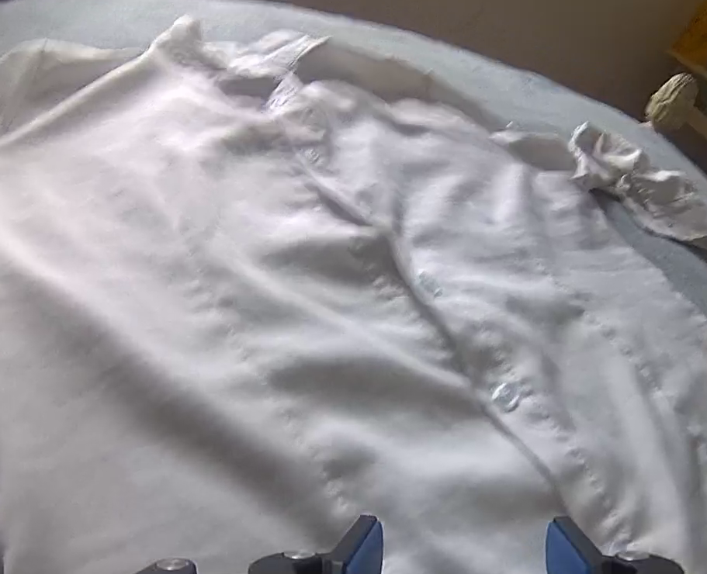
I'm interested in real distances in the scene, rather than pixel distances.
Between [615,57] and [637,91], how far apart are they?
14.6 centimetres

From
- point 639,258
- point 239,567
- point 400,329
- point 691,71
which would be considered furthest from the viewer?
point 691,71

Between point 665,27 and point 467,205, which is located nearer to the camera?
point 467,205

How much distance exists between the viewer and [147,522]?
6.17 inches

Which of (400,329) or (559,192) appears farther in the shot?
(559,192)

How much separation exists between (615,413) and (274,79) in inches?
13.60

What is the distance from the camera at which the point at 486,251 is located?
334 millimetres

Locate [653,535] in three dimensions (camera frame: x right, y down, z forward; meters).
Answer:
(0.122, 0.100, 0.197)

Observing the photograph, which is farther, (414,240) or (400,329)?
(414,240)

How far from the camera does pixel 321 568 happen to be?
103 millimetres

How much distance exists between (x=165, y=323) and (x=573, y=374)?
0.189 meters

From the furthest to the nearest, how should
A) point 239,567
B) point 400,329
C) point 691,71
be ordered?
1. point 691,71
2. point 400,329
3. point 239,567

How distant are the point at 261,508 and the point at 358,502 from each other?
0.107 ft

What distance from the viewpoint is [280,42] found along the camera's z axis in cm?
52.0

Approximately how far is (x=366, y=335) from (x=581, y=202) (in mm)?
277

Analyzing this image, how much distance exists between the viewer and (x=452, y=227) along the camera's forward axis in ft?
1.134

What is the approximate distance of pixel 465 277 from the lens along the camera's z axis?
0.303 metres

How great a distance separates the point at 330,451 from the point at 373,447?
1.6cm

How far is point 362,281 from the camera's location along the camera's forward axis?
0.914 feet

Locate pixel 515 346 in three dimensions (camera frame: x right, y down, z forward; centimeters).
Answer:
(7.8, 2.8, 26.8)

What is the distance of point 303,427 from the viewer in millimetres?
199

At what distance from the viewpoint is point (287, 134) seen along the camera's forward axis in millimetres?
373

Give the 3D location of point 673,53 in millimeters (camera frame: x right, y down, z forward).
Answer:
(930, -777, 1489)
